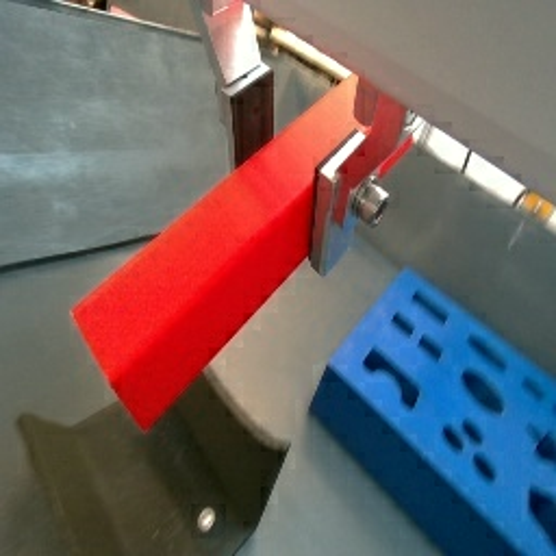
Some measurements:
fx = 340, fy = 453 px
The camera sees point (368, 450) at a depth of 11.4 inches.
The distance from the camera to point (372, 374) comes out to 11.8 inches.
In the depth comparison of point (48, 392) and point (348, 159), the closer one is point (348, 159).
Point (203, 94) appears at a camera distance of 19.3 inches.
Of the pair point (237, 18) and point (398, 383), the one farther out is point (398, 383).
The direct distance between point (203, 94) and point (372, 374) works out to 14.8 inches.
